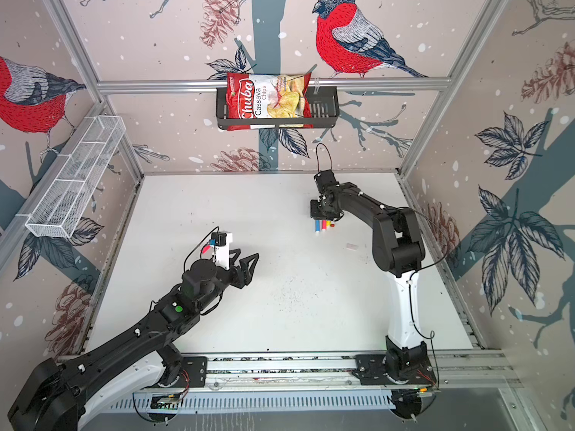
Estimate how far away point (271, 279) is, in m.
0.925
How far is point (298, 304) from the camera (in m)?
0.867
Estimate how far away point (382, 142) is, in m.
1.167
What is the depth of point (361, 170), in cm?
127.3
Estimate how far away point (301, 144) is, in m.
1.185
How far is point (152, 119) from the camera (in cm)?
108.1
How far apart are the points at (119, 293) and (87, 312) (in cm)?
13.1
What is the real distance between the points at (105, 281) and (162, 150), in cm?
55.2
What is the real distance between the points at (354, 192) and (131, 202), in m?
0.928
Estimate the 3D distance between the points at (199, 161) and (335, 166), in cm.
61.4
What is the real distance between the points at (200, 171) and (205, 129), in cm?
22.6
